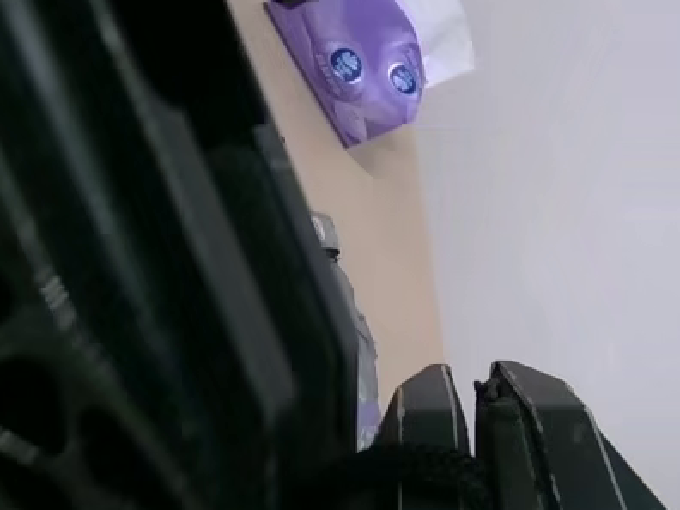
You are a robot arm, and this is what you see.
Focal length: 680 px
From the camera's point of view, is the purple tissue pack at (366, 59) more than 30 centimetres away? Yes.
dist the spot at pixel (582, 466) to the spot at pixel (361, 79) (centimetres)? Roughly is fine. Around 42 centimetres.
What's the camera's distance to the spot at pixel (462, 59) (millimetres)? The camera is 497 millimetres from the spot at pixel (462, 59).
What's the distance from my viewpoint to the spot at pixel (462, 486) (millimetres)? It's 60 millimetres away.
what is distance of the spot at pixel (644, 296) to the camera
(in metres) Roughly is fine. 0.63 metres, roughly.
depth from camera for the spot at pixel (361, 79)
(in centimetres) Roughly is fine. Close to 46 centimetres.
